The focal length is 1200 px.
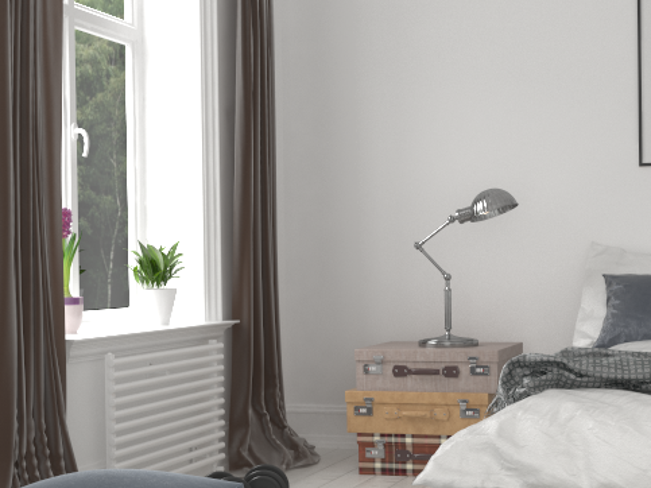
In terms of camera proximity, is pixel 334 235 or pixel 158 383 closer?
pixel 158 383

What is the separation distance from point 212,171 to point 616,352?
2231 mm

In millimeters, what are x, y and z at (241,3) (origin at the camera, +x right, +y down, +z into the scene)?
(-374, -1091, 5526)

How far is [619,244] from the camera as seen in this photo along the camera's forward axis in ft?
18.1

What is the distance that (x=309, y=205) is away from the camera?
6094mm

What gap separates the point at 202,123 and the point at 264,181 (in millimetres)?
424

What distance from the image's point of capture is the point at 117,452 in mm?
4400

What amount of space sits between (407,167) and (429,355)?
1167 mm

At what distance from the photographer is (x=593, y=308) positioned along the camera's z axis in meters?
5.19

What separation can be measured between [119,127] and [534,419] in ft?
8.81

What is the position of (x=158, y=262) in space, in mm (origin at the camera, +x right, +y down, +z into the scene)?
(-695, 78, 5100)

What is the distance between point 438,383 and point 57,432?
5.68 ft

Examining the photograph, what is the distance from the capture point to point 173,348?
198 inches

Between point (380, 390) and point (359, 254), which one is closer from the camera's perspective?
point (380, 390)

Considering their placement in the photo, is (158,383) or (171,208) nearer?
(158,383)

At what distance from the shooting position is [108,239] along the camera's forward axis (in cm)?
527

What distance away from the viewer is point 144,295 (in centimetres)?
508

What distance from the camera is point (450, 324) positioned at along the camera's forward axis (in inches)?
210

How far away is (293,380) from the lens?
6118 millimetres

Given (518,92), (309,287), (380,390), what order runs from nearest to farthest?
(380,390) < (518,92) < (309,287)

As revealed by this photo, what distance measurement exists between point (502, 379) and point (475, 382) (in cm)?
128

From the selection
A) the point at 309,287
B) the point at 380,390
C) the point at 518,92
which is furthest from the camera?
the point at 309,287

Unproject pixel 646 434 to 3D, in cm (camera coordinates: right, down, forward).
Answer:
(89, 53, 323)
